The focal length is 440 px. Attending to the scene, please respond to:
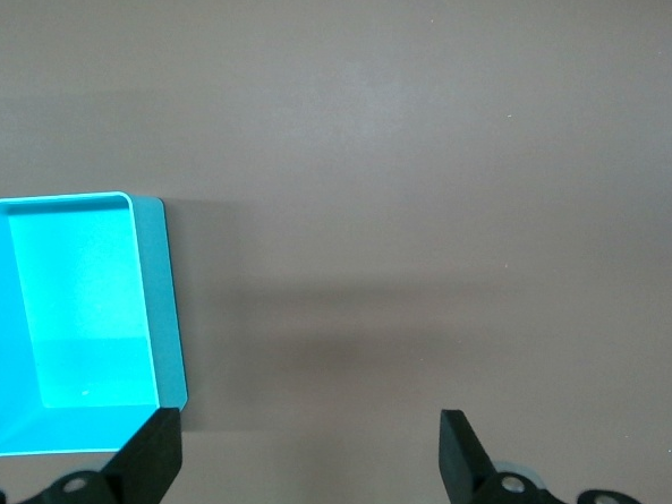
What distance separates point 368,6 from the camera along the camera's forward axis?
1.778ft

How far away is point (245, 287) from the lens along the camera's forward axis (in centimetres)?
61.0

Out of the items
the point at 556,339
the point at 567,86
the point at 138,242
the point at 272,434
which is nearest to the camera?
the point at 138,242

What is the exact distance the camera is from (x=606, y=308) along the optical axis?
58.9 cm

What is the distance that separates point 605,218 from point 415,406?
363mm

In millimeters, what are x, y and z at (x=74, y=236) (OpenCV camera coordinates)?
(-361, -22, 605)

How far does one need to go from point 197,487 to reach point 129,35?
0.648 m

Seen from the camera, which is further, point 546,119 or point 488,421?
point 488,421

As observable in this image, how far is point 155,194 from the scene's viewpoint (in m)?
0.594

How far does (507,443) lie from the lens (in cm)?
62.9

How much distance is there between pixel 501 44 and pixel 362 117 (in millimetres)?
193

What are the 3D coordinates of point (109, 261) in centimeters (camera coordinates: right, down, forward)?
(-31.5, 1.3, 61.0)

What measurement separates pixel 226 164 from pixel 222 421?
0.372 meters

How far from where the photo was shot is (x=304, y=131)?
57.1cm

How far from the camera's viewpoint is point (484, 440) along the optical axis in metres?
0.630

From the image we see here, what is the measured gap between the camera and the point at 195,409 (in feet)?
2.114

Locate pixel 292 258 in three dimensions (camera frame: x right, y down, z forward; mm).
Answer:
(-58, 9, 599)

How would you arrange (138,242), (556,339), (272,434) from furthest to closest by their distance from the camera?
1. (272,434)
2. (556,339)
3. (138,242)

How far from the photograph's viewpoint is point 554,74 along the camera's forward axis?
0.544 meters

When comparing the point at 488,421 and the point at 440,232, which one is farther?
the point at 488,421

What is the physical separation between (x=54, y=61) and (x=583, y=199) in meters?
0.712

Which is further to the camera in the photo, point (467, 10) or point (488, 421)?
point (488, 421)

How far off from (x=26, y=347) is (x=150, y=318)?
23.7 centimetres
